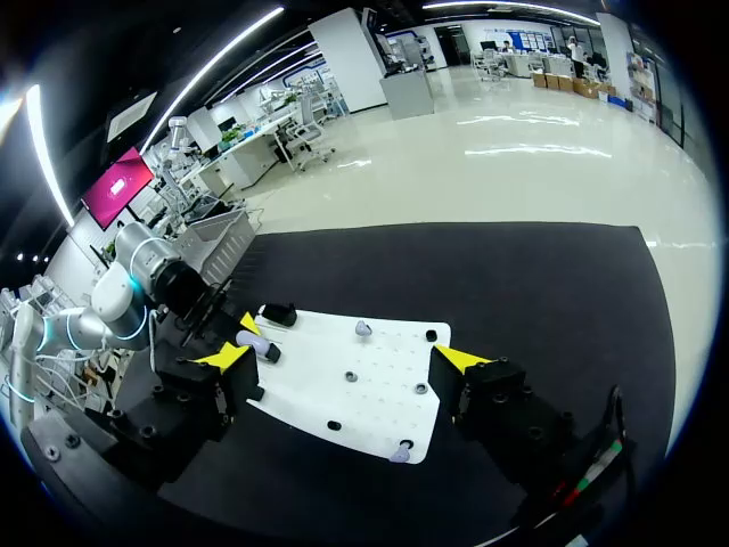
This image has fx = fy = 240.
Q1. How far does the point at (378, 185) lie from the point of view of this shot?
A1. 2.12m

Q2. Checking: how far is the point at (170, 335) from my camera right now?
A2. 0.46m

Q3. Find the difference in distance from the camera, the point at (235, 168) versus the point at (205, 318).
A3. 3.16m

Q4. How far into the scene is the point at (466, 111), counting from the camera?
A4. 2.81m

